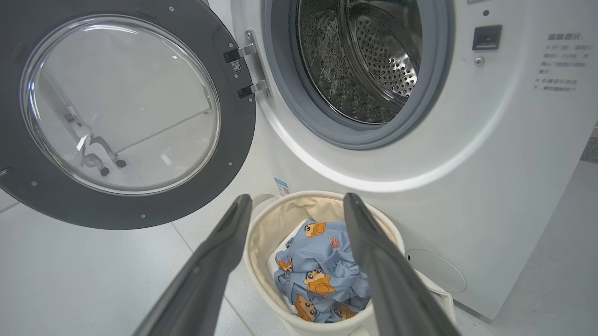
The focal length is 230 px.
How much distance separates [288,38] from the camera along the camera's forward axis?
458 millimetres

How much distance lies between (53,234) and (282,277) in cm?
127.6

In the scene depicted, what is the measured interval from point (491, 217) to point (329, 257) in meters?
0.233

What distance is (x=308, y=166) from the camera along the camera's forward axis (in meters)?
0.557

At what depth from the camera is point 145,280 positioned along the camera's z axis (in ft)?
2.291

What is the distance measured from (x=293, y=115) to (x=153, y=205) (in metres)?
0.346

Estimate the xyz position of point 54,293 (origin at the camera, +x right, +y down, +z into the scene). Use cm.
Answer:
(-79.2, 41.1, 70.9)

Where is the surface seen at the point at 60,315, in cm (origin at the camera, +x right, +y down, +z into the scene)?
(-70.1, 43.8, 64.0)

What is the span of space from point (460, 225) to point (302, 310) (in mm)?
276

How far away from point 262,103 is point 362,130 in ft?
0.837

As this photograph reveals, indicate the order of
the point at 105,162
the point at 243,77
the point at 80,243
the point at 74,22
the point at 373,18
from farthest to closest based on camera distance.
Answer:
the point at 80,243, the point at 373,18, the point at 243,77, the point at 105,162, the point at 74,22

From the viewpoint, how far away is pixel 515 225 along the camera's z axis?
271 mm

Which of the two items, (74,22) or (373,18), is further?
(373,18)

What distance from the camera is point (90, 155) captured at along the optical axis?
14.74 inches

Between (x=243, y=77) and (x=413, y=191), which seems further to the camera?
(x=243, y=77)

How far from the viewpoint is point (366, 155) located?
0.428 m

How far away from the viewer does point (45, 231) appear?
3.492 feet

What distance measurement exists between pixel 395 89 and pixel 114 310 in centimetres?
99.8

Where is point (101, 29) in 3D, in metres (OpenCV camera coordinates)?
(-0.296, -0.210, 0.335)

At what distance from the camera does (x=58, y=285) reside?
0.735 metres

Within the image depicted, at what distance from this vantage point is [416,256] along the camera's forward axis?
44.0 cm

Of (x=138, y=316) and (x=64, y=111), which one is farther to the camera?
(x=138, y=316)

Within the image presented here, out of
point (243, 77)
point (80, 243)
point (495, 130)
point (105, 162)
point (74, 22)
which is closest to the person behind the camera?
point (495, 130)
